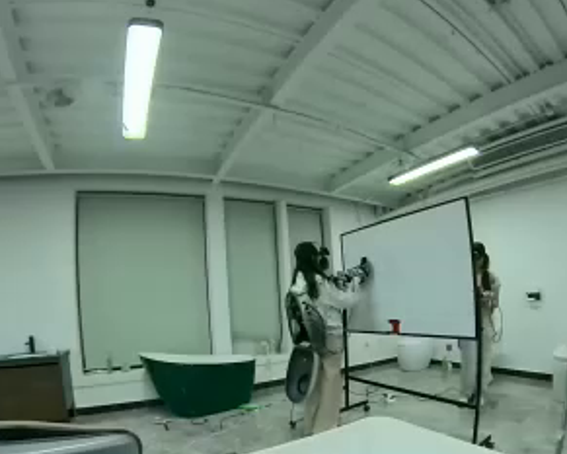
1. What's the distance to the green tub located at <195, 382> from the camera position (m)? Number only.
2.95
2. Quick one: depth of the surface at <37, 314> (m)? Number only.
2.93
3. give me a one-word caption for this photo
Workspace
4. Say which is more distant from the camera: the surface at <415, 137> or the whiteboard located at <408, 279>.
surface at <415, 137>
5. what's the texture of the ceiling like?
The ceiling has a ribbed, corrugated look with beams running across it.
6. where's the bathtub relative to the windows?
The bathtub is on the floor in front of the windows.
